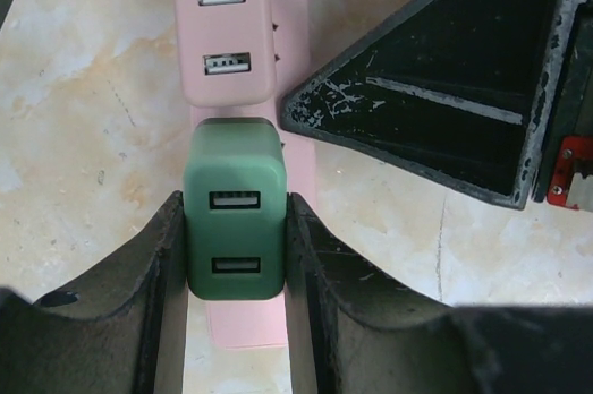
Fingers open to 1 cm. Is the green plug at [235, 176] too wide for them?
yes
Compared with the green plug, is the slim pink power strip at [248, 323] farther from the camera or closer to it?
farther
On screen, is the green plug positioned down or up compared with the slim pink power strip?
up
